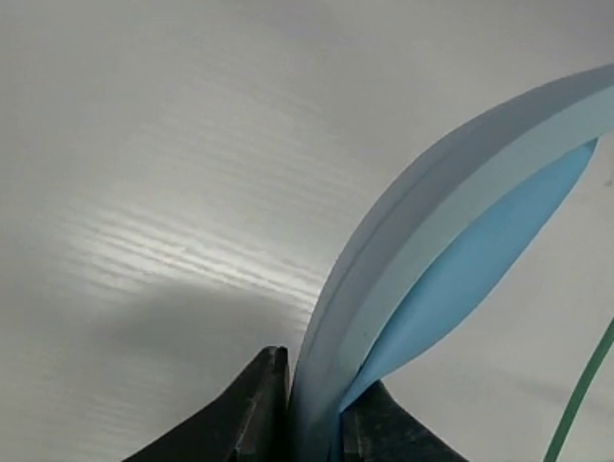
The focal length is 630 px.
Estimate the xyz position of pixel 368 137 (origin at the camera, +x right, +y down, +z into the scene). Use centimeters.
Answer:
(3.2, -4.7, 32.5)

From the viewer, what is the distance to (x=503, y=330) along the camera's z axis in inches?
13.58

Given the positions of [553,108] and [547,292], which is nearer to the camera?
[553,108]

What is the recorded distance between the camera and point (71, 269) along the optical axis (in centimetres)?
24.4

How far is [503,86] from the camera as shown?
1.258ft

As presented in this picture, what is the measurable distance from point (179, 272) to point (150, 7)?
115 millimetres

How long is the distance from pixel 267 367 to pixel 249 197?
168mm

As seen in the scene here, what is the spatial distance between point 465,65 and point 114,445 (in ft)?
0.91

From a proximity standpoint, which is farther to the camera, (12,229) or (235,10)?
(235,10)

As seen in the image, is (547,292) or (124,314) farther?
(547,292)

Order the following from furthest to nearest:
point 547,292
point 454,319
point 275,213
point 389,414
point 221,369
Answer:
point 547,292 → point 275,213 → point 221,369 → point 454,319 → point 389,414

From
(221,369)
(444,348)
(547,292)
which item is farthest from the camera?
(547,292)

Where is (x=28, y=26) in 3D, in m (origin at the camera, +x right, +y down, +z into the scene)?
(-0.108, -0.078, 0.256)

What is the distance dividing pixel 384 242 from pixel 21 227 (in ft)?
0.58

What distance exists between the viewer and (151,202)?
0.867 feet

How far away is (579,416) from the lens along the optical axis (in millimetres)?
361

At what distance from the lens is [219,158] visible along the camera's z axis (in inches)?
11.13

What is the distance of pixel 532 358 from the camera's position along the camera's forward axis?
1.152 ft

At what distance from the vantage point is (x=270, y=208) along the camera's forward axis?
0.951 ft

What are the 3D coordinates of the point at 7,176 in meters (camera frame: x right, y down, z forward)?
(-0.111, -0.020, 0.240)

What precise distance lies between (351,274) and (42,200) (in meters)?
0.17

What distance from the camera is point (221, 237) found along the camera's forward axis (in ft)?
0.90

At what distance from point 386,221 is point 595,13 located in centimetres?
41.3
